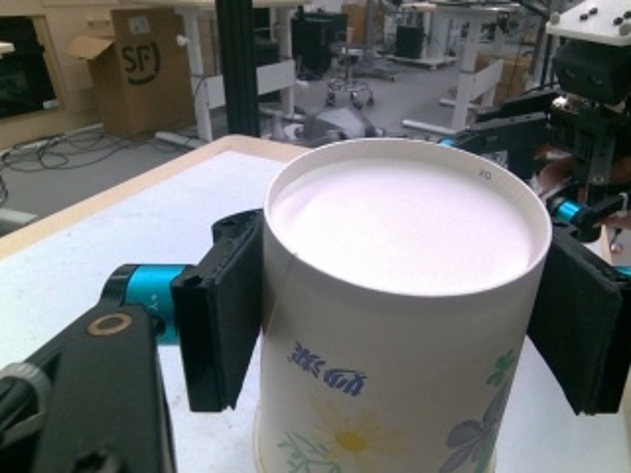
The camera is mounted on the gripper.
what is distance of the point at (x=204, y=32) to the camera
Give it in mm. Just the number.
2196
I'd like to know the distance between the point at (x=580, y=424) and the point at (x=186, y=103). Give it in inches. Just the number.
106.7
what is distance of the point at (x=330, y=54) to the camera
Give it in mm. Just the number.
3897
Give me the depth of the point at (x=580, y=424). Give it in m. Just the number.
0.252
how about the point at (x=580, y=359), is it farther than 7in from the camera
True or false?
false
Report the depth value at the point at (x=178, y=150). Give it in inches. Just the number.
94.1
